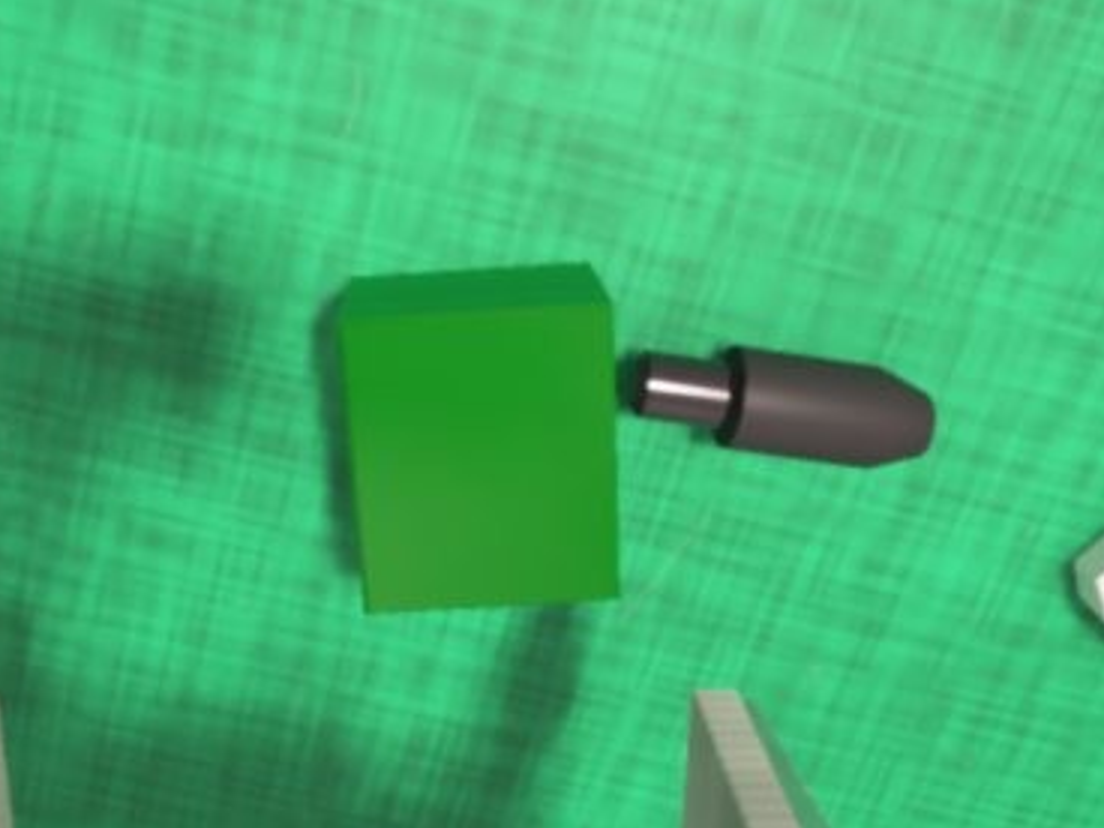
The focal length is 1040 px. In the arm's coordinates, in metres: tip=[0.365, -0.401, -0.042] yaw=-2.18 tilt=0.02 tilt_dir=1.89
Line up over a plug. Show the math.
Plug: pixel (787, 406)
Going straight down, the gripper lands at: (377, 550)
Error right in the picture ≈ 0.057 m
Error up in the picture ≈ 0.030 m
Picture right, in the arm's axes = (cos(yaw), sin(yaw)) = (cos(-2.18), sin(-2.18)) = (-0.572, -0.820)
Picture up, in the arm's axes = (-sin(yaw), cos(yaw)) = (0.820, -0.572)
Move = error right * picture right + error up * picture up = 0.057 * (-0.572, -0.820) + 0.030 * (0.820, -0.572) = (-0.008, -0.064) m
New position = tip + move = (0.365, -0.401) + (-0.008, -0.064) = (0.357, -0.465) m
Distance to move = sqrt((-0.008)^2 + (-0.064)^2) = 0.064 m
Lined up before moving (within 0.02 m)? 0.064 >= 0.02, so no
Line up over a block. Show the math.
Block: pixel (481, 436)
Going straight down, the gripper lands at: (377, 550)
Error right in the picture ≈ 0.015 m
Error up in the picture ≈ 0.029 m
Picture right, in the arm's axes = (cos(yaw), sin(yaw)) = (cos(-2.18), sin(-2.18)) = (-0.572, -0.820)
Picture up, in the arm's axes = (-sin(yaw), cos(yaw)) = (0.820, -0.572)
Move = error right * picture right + error up * picture up = 0.015 * (-0.572, -0.820) + 0.029 * (0.820, -0.572) = (0.015, -0.029) m
New position = tip + move = (0.365, -0.401) + (0.015, -0.029) = (0.380, -0.430) m
Distance to move = sqrt(0.015^2 + (-0.029)^2) = 0.033 m
Lined up before moving (within 0.02 m)? 0.033 >= 0.02, so no
